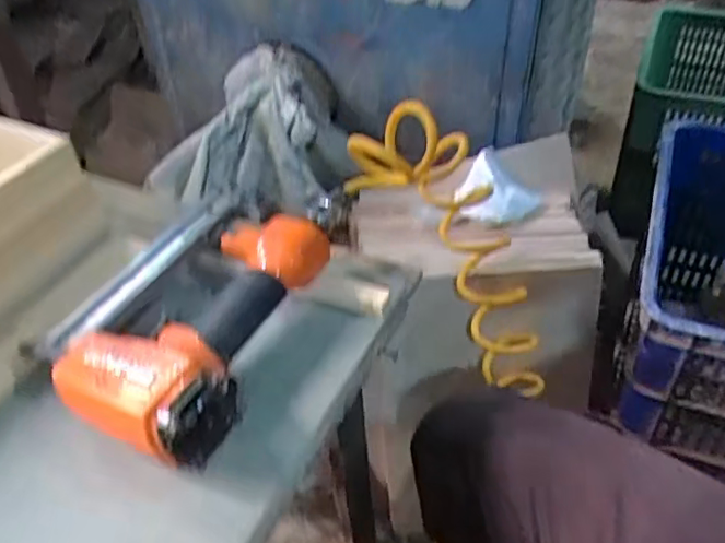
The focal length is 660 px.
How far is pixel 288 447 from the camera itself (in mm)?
425

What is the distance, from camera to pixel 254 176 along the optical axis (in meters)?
0.73

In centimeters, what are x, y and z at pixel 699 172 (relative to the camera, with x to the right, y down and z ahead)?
(47.1, -13.9, 89.3)

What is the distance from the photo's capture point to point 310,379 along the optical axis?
46.4 centimetres

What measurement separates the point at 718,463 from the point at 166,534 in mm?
610

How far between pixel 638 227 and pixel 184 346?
1266mm

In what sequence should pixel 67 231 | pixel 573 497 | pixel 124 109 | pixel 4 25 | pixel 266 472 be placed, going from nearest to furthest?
1. pixel 266 472
2. pixel 573 497
3. pixel 67 231
4. pixel 4 25
5. pixel 124 109

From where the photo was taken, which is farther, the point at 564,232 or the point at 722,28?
the point at 722,28

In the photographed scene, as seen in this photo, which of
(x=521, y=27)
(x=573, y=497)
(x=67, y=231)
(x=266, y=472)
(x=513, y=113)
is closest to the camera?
(x=266, y=472)

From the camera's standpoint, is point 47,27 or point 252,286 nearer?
point 252,286

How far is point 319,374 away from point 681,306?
71.1 centimetres

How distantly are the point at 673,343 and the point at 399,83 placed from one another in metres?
0.41

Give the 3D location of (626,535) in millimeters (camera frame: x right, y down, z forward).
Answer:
(173, 174, 415)

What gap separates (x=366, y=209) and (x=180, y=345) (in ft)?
1.25

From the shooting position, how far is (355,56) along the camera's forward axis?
749 millimetres

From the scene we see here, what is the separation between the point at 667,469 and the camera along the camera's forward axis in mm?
469

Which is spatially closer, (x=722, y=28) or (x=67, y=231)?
(x=67, y=231)

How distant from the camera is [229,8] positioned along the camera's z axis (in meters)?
0.81

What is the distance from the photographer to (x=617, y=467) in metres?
0.47

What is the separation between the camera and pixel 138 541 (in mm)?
384

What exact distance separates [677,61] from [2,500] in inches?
53.88

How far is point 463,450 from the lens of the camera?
53.6cm

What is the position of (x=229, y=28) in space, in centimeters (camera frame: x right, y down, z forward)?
(-16.2, -29.7, 82.8)
